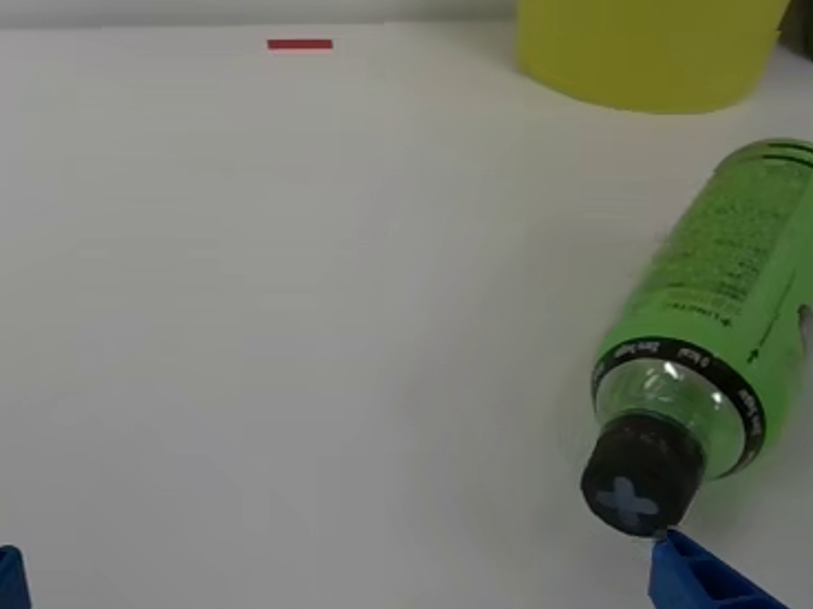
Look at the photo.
Suppose the picture is shown in a mirror. Does the black cap seen at (x=637, y=473) then appear on the left?
Options: yes | no
yes
Should a centred tool travel away from or towards the left side of the frame to grab the bottle seen at (x=714, y=345)?
Options: away from | towards
away from
If the bottle seen at (x=714, y=345) were set centered on the black cap seen at (x=637, y=473), would some of the black cap seen at (x=637, y=473) still show around it when seen from above?
Options: yes | no
no
